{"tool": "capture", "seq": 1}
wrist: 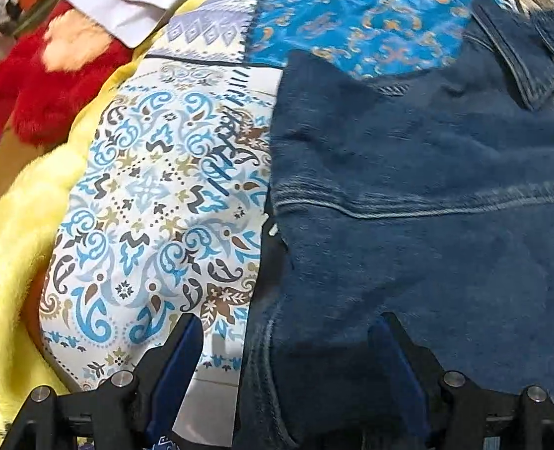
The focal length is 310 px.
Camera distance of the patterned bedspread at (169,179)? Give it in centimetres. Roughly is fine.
16 cm.
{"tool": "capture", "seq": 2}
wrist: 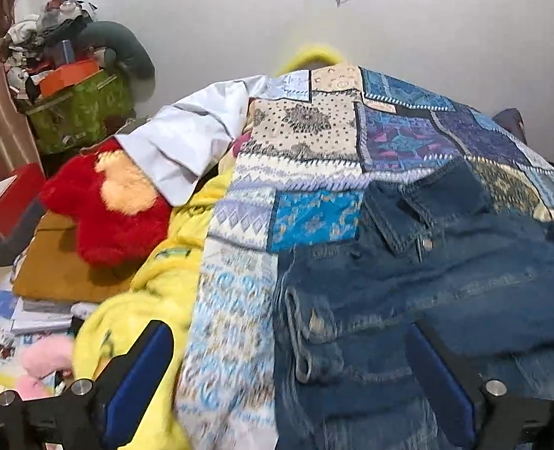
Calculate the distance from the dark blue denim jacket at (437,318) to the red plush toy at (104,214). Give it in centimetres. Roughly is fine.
50 cm.
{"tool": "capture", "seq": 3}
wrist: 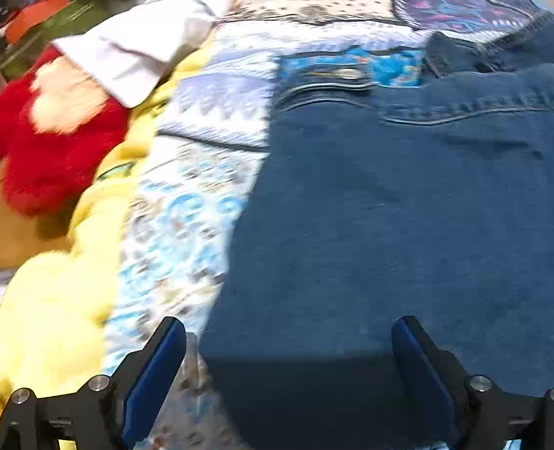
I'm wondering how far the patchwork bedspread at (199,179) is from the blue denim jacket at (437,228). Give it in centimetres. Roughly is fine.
14 cm.
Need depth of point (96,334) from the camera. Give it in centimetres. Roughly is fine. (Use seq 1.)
12 cm.
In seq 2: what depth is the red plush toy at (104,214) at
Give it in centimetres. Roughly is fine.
44 cm.
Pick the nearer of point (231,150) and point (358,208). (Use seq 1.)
Point (358,208).
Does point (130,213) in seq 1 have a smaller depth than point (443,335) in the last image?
No.
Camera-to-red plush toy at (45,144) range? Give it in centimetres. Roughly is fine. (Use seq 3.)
26 cm.
